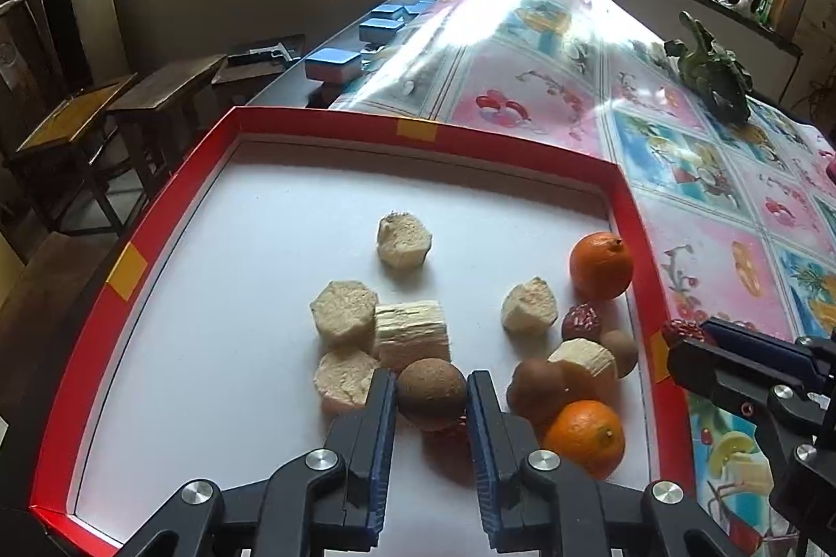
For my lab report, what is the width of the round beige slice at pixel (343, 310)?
26 mm, roughly.
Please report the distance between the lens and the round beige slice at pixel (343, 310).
It's roughly 163 mm from the lens.
